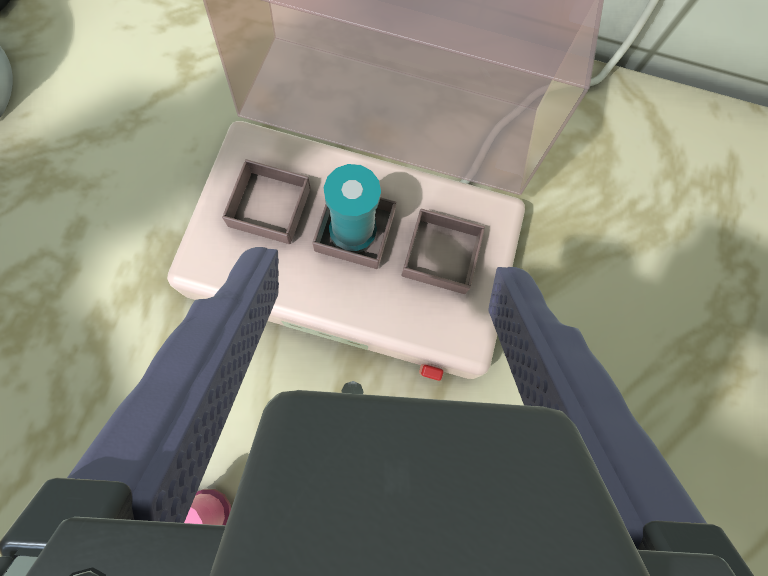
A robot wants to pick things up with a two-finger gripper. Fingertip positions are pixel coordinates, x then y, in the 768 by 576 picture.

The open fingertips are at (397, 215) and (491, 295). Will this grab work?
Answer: No

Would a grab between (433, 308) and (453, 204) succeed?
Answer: Yes

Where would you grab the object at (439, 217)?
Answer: [[434, 197], [452, 314]]

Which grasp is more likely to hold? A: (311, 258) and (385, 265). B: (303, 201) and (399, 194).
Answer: B

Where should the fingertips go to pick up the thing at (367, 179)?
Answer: [[309, 213], [396, 212]]

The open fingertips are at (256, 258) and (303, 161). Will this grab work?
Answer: Yes

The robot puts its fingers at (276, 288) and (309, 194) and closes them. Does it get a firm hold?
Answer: No

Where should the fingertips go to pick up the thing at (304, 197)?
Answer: [[247, 261], [294, 154]]

